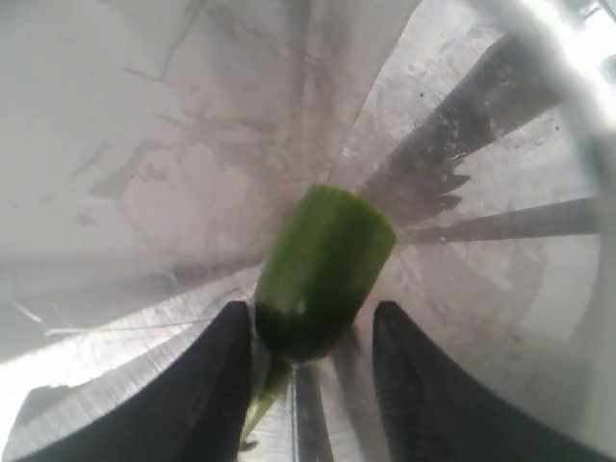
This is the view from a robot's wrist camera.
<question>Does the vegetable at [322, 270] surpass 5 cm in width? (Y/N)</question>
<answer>N</answer>
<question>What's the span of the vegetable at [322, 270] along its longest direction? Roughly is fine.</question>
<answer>Looks like 4 cm.</answer>
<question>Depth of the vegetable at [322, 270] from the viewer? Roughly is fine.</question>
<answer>The depth is 11 cm.</answer>
